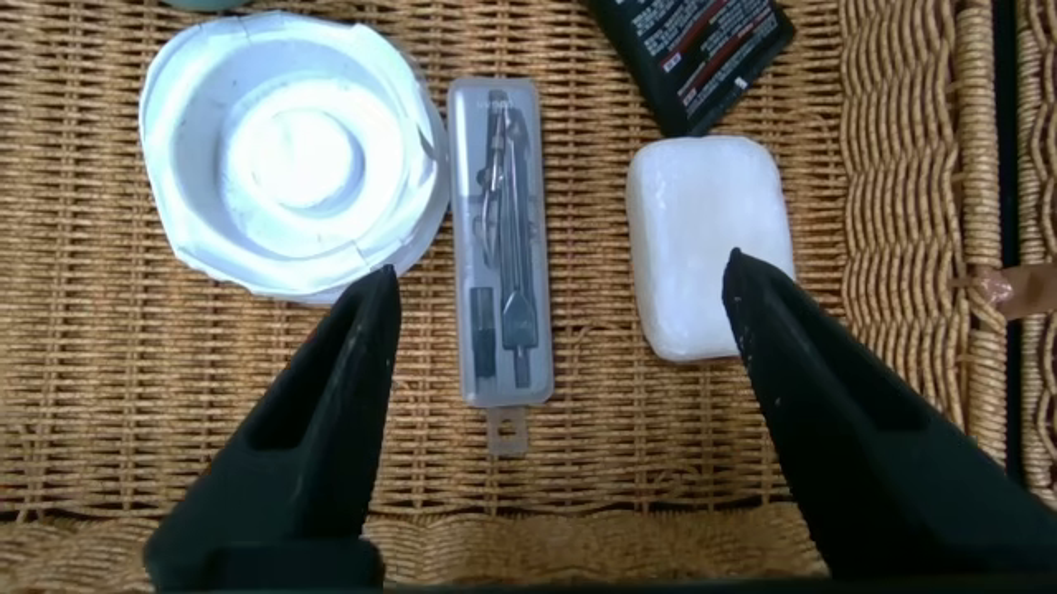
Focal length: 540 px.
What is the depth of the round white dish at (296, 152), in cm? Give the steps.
Real size ≈ 9.9 cm
Edge pixels: (142, 158), (445, 158)
Apparent size = 445 − 142 = 303 px
Depth = focal length × real size ÷ apparent size = 540 × 9.9 ÷ 303 = 17.6 cm
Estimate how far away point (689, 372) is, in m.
0.23
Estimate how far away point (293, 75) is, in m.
0.19
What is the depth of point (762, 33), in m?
0.22
